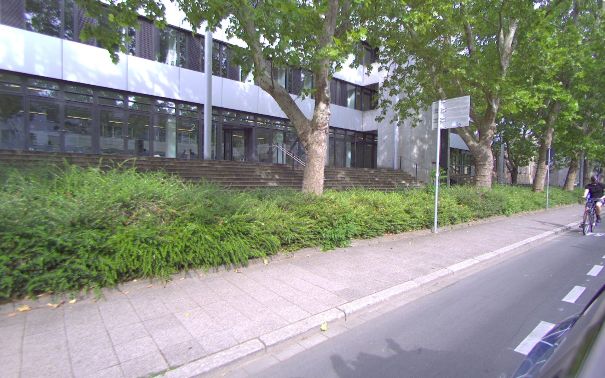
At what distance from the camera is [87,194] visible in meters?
3.94

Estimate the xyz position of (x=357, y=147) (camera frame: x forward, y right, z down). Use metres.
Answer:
(29.63, 5.58, -3.46)

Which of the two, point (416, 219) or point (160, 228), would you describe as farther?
point (416, 219)

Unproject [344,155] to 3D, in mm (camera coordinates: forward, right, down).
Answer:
(25719, 3827, -2405)

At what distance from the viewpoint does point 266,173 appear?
14107 mm

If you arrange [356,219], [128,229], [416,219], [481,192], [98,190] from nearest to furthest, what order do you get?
[128,229] → [98,190] → [356,219] → [416,219] → [481,192]

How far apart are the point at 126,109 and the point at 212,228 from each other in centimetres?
1374

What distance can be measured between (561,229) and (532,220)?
156cm

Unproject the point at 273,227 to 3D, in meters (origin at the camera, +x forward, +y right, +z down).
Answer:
(5.44, -0.42, 0.70)

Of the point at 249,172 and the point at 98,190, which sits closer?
the point at 98,190

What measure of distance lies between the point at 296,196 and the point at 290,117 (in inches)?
65.2

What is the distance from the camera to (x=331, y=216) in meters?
6.23

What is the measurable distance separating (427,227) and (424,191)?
9.04 ft

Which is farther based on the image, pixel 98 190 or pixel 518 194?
pixel 518 194

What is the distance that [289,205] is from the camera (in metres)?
6.53

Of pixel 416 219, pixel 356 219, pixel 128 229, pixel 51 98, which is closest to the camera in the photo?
pixel 128 229

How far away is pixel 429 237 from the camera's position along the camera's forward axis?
7.67 metres

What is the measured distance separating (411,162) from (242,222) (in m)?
21.2

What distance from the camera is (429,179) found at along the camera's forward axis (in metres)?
24.6

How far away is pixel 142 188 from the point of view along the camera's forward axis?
443cm

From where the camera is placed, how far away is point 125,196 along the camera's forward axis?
14.0ft

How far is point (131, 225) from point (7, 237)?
46.1 inches

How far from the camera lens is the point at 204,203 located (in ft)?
16.7
